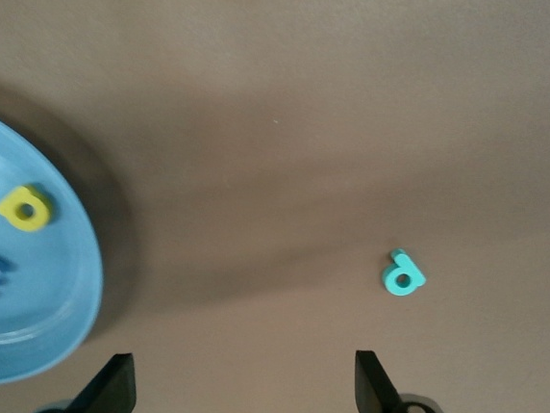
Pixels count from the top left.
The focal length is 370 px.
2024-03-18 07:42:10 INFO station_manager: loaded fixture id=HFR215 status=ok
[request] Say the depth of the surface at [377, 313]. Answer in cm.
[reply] approximately 26.9 centimetres
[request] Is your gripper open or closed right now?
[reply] It's open.
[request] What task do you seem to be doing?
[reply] It looks like I'm gathering small plastic letter-like pieces into a blue dish.
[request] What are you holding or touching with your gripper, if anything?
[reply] Nothing at the moment.
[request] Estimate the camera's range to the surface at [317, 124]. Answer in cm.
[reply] approximately 21.7 centimetres
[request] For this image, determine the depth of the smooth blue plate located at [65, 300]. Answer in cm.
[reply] approximately 24.5 centimetres
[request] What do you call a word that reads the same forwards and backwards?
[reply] A word that reads the same in both directions is called a palindrome.
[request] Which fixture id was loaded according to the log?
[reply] HFR215
